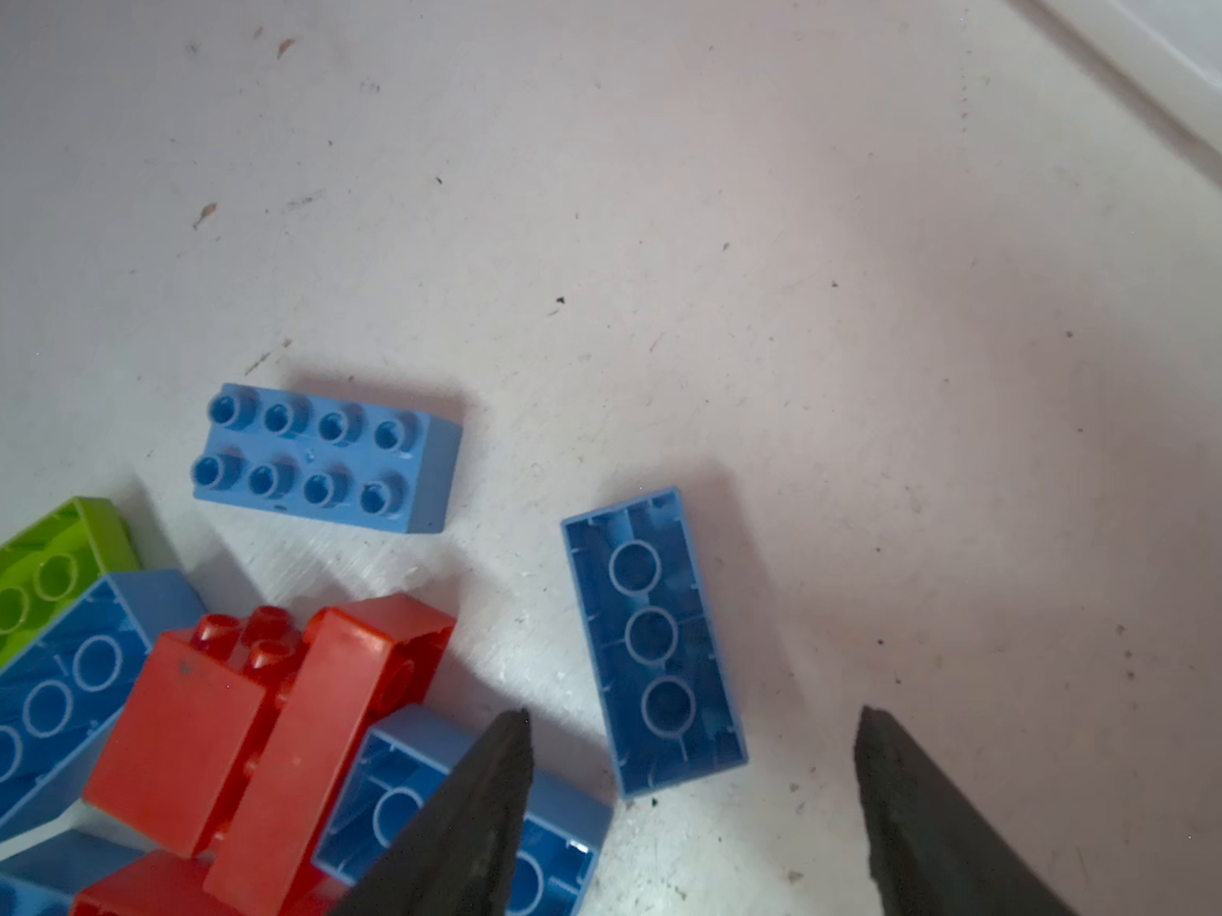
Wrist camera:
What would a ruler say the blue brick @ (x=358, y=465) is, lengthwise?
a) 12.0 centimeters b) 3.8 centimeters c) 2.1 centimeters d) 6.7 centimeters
d
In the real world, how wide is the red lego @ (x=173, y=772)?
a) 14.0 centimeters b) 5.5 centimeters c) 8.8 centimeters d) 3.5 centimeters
d
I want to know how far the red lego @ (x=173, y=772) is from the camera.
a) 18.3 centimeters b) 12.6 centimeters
b
